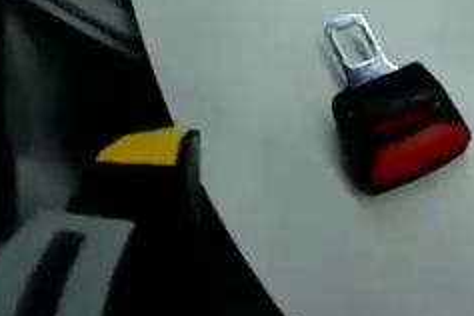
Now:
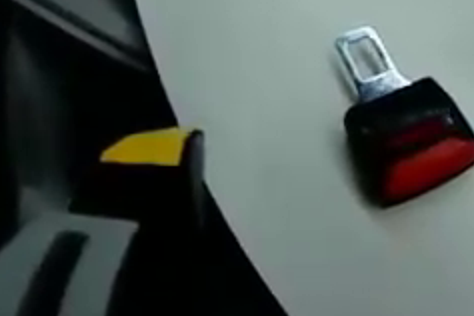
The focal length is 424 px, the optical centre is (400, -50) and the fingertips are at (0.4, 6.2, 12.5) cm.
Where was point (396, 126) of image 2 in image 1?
[385, 111]
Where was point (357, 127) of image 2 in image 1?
[344, 111]
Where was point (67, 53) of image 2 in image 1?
[61, 37]
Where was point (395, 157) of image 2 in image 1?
[383, 142]
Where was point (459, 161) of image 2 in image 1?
[448, 147]
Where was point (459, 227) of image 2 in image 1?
[450, 215]
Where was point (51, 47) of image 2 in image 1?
[45, 30]
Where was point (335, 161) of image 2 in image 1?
[323, 147]
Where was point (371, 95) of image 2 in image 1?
[359, 80]
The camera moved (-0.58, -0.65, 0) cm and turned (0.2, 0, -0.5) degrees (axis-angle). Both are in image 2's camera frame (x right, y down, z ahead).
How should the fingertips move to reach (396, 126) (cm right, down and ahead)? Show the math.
In image 1: (385, 111)
Lens distortion: too large to triangulate
Estimated depth ≈ 16.9 cm
Right of the camera ≈ -0.1 cm
Down from the camera ≈ 7.4 cm
From the fingertips = (right, down, depth) − fingertips = (-0.1, 7.4, 16.9) − (0.4, 6.2, 12.5) = (-0.5, 1.2, 4.4) cm
Between the fingers? no
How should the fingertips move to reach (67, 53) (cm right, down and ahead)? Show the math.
In image 1: (61, 37)
Lens distortion: too large to triangulate
Estimated depth ≈ 18.4 cm
Right of the camera ≈ -19.3 cm
Down from the camera ≈ 5.9 cm
From the fingertips = (right, down, depth) − fingertips = (-19.3, 5.9, 18.4) − (0.4, 6.2, 12.5) = (-19.7, -0.3, 5.9) cm
Between the fingers? no
